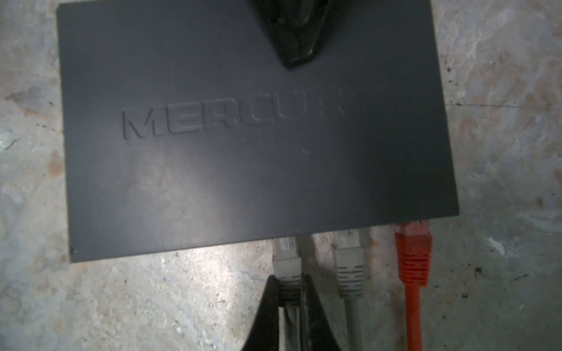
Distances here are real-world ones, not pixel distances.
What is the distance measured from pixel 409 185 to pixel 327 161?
36 mm

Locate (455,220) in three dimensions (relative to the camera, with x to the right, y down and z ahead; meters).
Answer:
(0.089, 0.024, 0.106)

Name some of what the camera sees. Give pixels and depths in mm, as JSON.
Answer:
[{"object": "grey plug", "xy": [285, 258], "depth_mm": 93}, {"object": "orange plug", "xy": [413, 252], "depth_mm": 91}]

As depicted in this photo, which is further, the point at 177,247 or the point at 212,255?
the point at 212,255

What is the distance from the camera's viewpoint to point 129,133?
8.5cm

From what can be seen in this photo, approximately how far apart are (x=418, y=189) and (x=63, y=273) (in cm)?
17.8

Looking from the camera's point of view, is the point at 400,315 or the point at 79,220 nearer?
the point at 79,220

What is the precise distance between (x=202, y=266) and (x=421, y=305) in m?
0.116

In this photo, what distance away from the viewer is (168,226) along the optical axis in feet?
0.273

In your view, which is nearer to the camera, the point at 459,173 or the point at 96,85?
the point at 96,85

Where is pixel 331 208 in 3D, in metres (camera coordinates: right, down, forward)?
(0.018, 0.015, 0.085)

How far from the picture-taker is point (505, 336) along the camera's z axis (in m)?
0.103

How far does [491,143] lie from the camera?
109 millimetres

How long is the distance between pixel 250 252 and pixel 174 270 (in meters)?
0.040

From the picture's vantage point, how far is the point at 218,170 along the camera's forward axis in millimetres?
86

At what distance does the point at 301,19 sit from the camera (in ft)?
0.237

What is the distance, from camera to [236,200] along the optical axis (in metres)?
0.085

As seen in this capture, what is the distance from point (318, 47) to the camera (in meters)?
0.087
